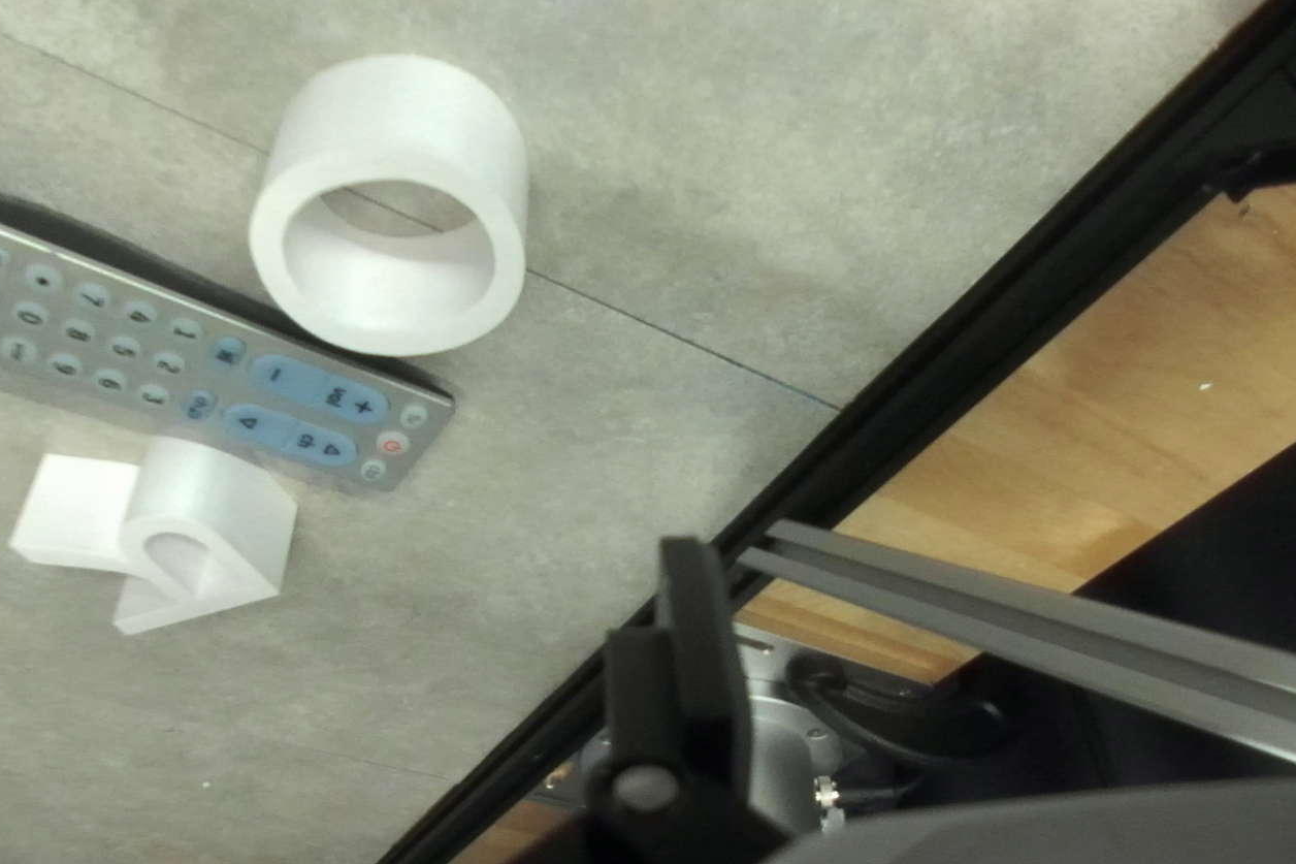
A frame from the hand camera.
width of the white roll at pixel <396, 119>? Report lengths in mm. 62 millimeters
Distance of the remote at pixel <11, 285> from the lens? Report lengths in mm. 289 millimeters
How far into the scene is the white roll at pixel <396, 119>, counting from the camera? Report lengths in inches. 10.0 inches
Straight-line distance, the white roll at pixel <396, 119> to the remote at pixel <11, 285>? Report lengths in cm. 11.6 centimeters
